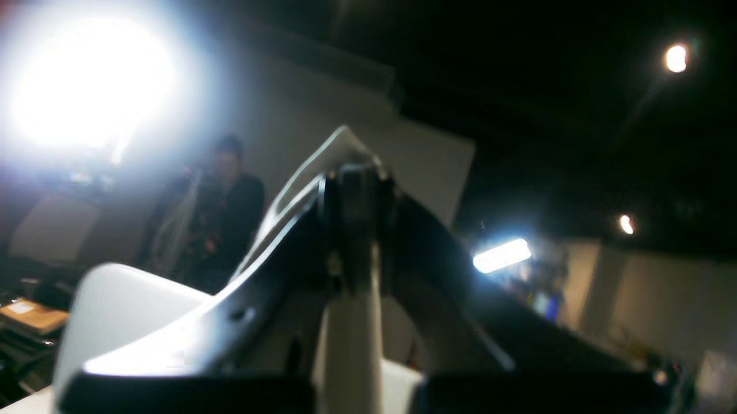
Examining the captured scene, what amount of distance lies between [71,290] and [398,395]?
0.88 m

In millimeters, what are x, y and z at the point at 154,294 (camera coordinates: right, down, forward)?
(-384, 156, 562)

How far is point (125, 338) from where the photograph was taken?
0.56 m

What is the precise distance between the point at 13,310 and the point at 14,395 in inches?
7.79

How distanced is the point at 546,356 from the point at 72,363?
0.80 m

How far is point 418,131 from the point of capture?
2791 millimetres

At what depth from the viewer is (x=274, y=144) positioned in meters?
2.44

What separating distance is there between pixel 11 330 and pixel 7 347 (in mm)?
40

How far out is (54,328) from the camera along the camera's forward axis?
0.74 meters

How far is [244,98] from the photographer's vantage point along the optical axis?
2.38 meters

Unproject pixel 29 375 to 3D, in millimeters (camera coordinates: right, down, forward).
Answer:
(-797, 394, 720)

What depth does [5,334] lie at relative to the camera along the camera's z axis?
0.72 meters

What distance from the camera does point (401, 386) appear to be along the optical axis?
0.58 m

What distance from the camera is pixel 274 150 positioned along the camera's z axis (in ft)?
8.00

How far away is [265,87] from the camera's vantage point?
7.989 feet

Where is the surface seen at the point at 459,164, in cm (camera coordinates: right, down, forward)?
(82.1, -39.1, 288.7)
